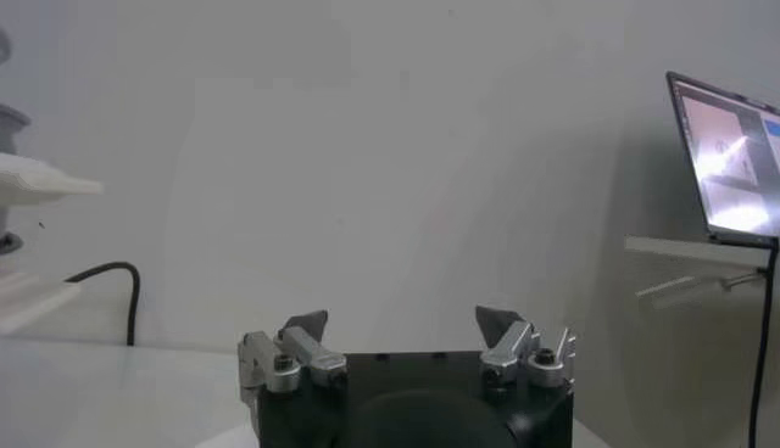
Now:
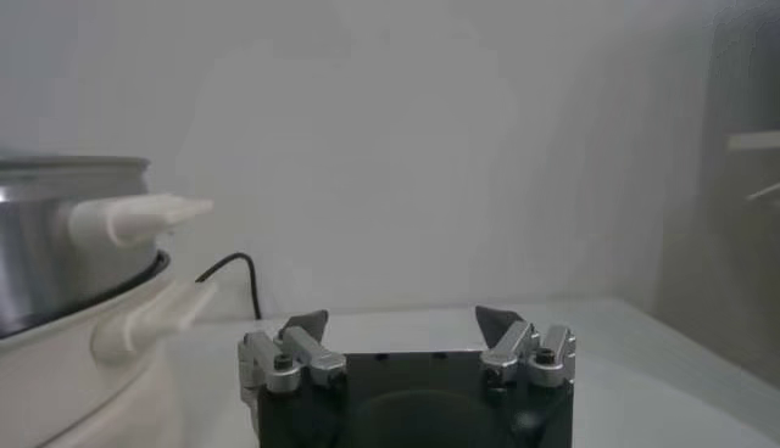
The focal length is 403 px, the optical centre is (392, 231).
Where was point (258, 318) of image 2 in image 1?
[130, 344]
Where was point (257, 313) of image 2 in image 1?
[130, 338]
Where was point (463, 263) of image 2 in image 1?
[375, 315]
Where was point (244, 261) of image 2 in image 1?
[128, 272]
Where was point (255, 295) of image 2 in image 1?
[132, 315]
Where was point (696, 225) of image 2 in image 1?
[591, 311]
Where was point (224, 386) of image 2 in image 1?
[57, 423]
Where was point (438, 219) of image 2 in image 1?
[357, 265]
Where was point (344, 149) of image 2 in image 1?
[273, 173]
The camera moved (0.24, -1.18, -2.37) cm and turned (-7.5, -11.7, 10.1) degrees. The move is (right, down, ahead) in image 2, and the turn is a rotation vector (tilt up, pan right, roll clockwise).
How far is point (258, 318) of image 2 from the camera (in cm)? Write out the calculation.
Same point in image 1: (130, 344)
Lens distortion: small
With the camera's turn undone = (130, 344) rotated by (7.5, 11.7, -10.1) degrees = (256, 313)
Disparity in y = 313 - 318 = -5 px, too small to triangulate
Estimated depth ~ 55.5 cm
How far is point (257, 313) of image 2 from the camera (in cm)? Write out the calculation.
Same point in image 1: (130, 338)
Lens distortion: small
With the camera's turn undone = (130, 338) rotated by (7.5, 11.7, -10.1) degrees = (255, 308)
Disparity in y = 308 - 313 = -5 px, too small to triangulate
Estimated depth ~ 54.9 cm
